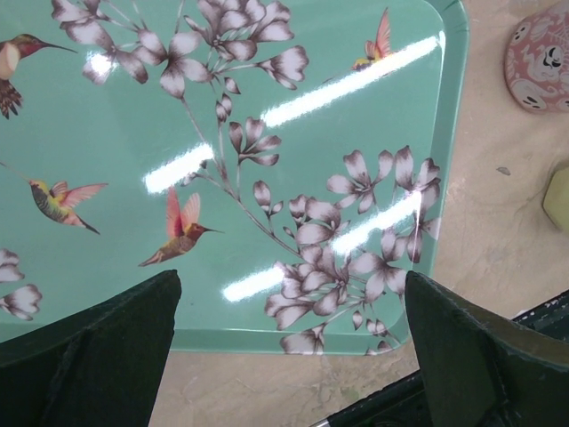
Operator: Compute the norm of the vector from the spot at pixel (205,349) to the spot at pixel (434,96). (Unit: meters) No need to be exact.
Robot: 0.28 meters
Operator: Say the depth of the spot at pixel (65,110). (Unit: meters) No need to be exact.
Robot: 0.28 meters.
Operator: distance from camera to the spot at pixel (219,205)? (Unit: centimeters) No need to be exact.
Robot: Depth: 30 centimeters.
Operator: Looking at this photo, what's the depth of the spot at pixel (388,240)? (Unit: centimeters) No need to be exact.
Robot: 32 centimeters, roughly.
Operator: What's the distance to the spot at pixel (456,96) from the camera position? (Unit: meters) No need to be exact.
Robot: 0.29 meters from the camera.
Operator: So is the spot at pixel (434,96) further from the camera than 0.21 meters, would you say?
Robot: yes
